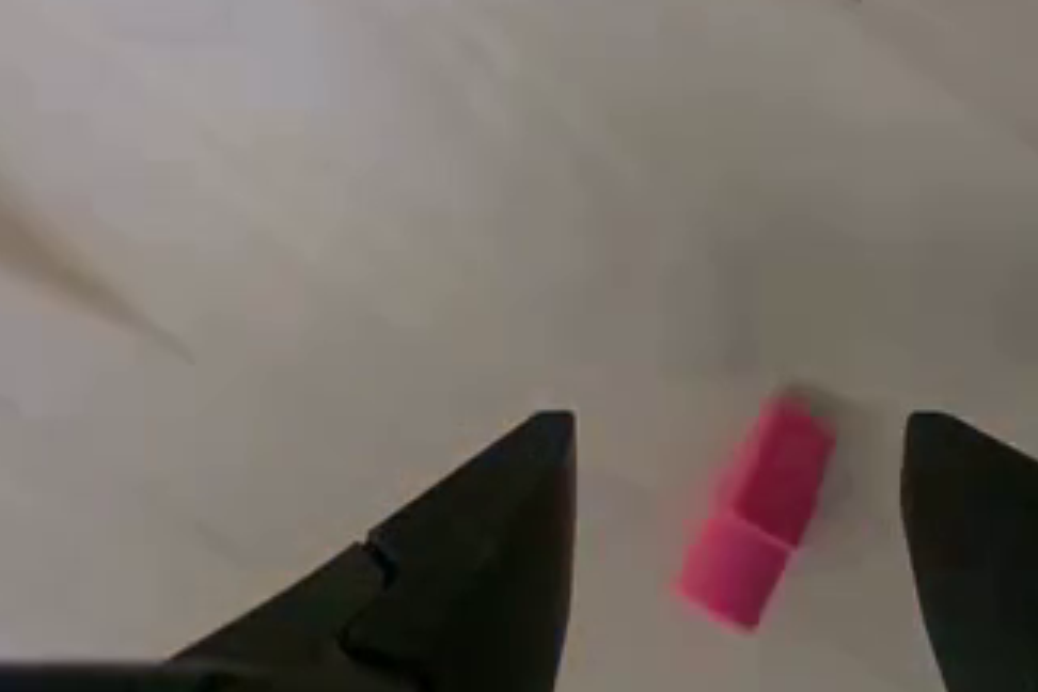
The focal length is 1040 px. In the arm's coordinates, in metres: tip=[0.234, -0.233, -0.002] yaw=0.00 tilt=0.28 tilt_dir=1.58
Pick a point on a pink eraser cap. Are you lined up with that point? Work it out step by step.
Pink eraser cap: at (732, 575)
Where the gripper would land: (749, 435)
Gap right in the image ≈ -0.002 m
Gap up in the image ≈ -0.016 m
Image right, in the arm's axes = (cos(yaw), sin(yaw)) = (cos(0.00), sin(0.00)) = (1.000, 0.000)
Image up, in the arm's axes = (-sin(yaw), cos(yaw)) = (0.000, 1.000)
Move = gap right * image right + gap up * image up = -0.002 * (1.000, 0.000) + (-0.016) * (0.000, 1.000) = (-0.002, -0.016) m
Target = tip + move = (0.234, -0.233) + (-0.002, -0.016) = (0.232, -0.249) m
Distance to move = sqrt((-0.002)^2 + (-0.016)^2) = 0.016 m
Lined up (within 0.02 m)? 0.016 < 0.02, so yes
